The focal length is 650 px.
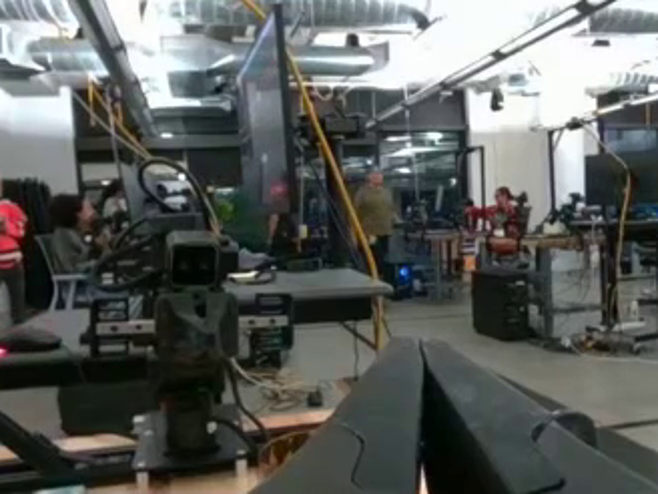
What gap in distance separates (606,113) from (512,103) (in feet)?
2.602

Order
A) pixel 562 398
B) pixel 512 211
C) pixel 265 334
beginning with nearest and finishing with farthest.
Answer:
pixel 265 334 < pixel 562 398 < pixel 512 211

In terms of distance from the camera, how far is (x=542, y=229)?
5.104 metres

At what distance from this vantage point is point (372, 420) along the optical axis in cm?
7.4

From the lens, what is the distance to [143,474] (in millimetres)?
712

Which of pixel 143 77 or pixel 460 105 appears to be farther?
pixel 460 105

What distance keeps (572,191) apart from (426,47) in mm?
1754

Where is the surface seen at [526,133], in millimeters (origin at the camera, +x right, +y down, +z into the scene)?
(1736, -993, 5634)

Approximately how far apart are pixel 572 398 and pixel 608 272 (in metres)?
1.571

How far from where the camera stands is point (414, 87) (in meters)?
5.572

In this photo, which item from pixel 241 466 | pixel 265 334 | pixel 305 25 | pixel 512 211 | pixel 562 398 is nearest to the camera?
pixel 265 334

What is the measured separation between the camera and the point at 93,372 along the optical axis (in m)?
1.158

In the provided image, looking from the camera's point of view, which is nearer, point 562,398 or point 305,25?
point 562,398

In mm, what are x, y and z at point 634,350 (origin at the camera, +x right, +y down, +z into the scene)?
(2184, 737, 4529)

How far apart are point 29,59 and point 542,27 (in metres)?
3.952

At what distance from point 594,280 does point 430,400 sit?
5.321m

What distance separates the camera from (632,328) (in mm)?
4797

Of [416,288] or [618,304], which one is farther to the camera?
[416,288]

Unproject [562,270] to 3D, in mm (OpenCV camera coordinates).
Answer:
(1832, 181, 5013)

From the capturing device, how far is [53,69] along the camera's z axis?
5113 millimetres

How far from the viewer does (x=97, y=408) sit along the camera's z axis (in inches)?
62.49

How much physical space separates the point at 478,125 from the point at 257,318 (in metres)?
5.355

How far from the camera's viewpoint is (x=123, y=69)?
462.3cm
